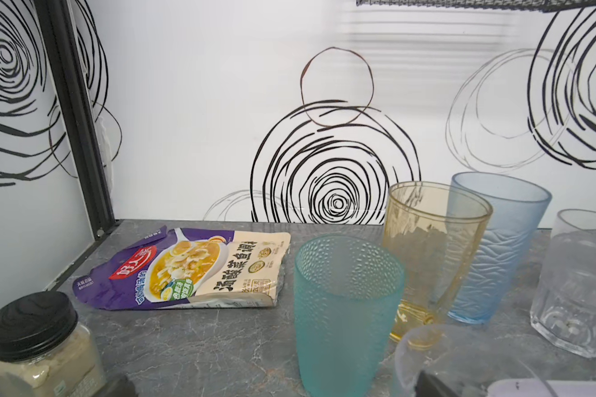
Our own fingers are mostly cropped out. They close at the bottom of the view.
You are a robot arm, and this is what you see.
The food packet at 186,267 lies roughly 29.9 centimeters from the fingertips.
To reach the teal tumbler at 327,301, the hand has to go right.
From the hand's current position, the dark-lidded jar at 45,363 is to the left.
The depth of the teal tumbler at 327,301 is 19.7 centimeters.
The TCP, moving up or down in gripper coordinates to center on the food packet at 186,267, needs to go 13.7 centimeters down.
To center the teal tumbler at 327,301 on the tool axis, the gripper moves 3.4 centimeters to the right and 4.9 centimeters down.
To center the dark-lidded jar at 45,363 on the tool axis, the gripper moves 13.5 centimeters to the left and 6.5 centimeters down.
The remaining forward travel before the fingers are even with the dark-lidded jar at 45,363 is 5.9 centimeters.
